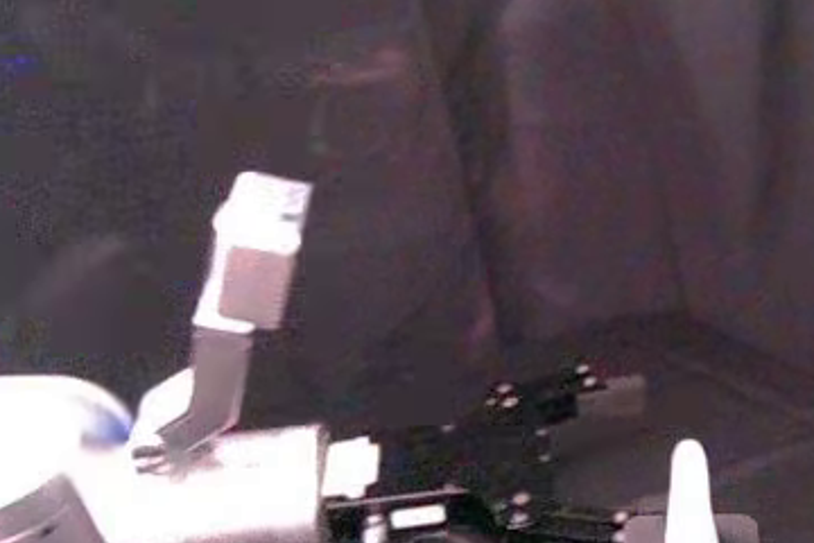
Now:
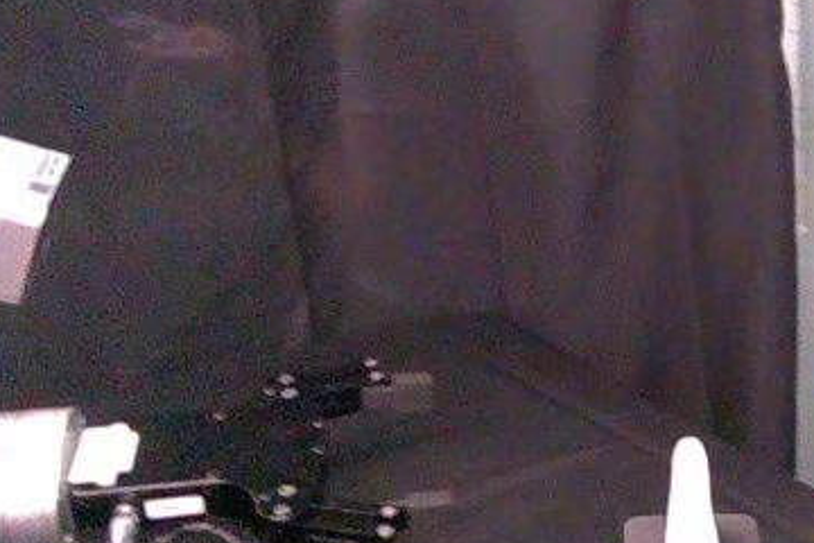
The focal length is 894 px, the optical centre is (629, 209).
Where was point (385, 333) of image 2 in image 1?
[569, 337]
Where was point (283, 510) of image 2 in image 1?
[520, 518]
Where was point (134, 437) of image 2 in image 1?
[375, 450]
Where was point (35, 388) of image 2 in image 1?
[258, 404]
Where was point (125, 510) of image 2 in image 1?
[375, 520]
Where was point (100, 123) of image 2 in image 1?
[297, 151]
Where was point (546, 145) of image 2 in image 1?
[713, 140]
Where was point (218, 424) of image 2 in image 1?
[449, 435]
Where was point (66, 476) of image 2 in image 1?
[320, 489]
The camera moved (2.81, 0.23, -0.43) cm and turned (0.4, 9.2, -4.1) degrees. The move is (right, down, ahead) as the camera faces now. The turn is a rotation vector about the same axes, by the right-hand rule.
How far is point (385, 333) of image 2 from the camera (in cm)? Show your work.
In image 1: (569, 337)
Lens distortion: small
Without the rotation = (569, 337) rotated by (-0.4, -9.2, 4.1) degrees = (412, 337)
Parallax in x = 412 − 385 = 27 px
Pixels from centre = 412 − 629 = -217 px
Depth = (focal length × move right − pixels from centre × move ahead) / parallax = (894 × 2.81 − (-217) × (-0.43)) / 27 = (2512.14 − 93.31) / 27 = 2418.83 / 27 = 89.6 cm
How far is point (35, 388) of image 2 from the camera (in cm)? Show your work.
In image 1: (258, 404)
Lens distortion: too large to triangulate
Depth by eye ≈ 76.9 cm
